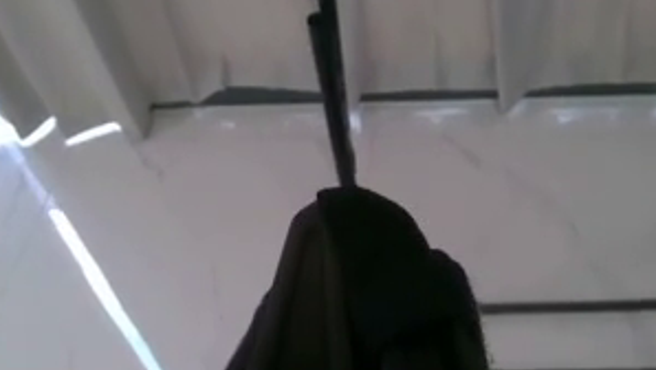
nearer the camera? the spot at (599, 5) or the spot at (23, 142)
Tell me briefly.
The spot at (599, 5) is closer.

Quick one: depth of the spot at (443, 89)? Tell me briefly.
176 centimeters.

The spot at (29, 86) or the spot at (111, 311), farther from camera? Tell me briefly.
The spot at (29, 86) is deeper.

